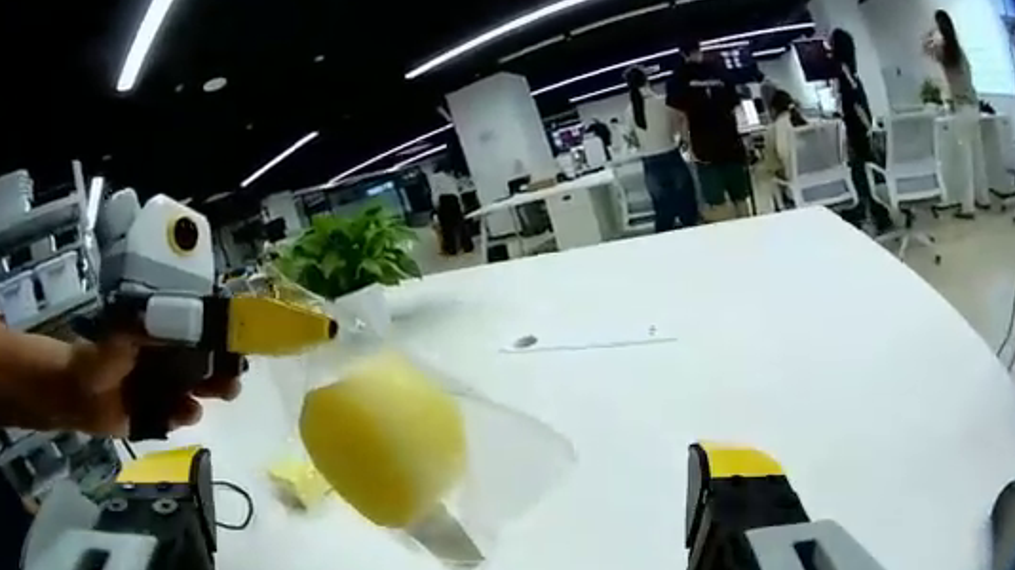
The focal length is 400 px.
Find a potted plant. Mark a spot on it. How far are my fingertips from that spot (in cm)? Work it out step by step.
Where the fingertips would meet: at (483, 441), depth ≈ 12.8 cm
Potted plant: at (337, 249), depth ≈ 86.1 cm
Forward = object depth - fingertip depth = 86.1 - 12.8 = 73.3 cm
Right of the fingertips ≈ -26.1 cm
Down from the fingertips ≈ -11.7 cm
Distance = √(forward² + right² + down²) = √(73.3² + (-26.1)² + (-11.7)²) = 78.7 cm
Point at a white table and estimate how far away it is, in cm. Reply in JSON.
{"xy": [789, 341], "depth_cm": 35.4}
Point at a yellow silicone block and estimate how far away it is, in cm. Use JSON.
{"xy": [383, 439], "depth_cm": 14.5}
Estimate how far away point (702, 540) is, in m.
0.06
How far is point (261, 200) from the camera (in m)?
5.24
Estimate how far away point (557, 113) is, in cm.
534.4
